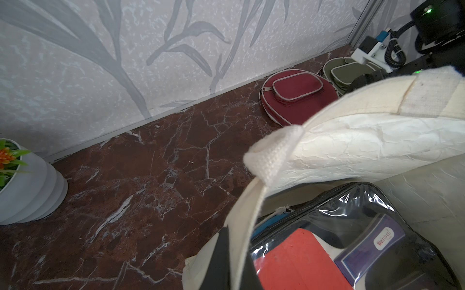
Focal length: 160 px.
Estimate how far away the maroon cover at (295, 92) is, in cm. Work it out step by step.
Real span ≈ 18.8 cm
Endpoints: (267, 113), (319, 76)
Apparent span = √((319 - 267)² + (113 - 76)²) = 64 px
Depth = focal length · real span / apparent span = 160 · 18.8 / 64 = 47.0 cm
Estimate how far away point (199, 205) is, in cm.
34.2
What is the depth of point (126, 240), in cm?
31.0
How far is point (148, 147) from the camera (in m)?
0.406
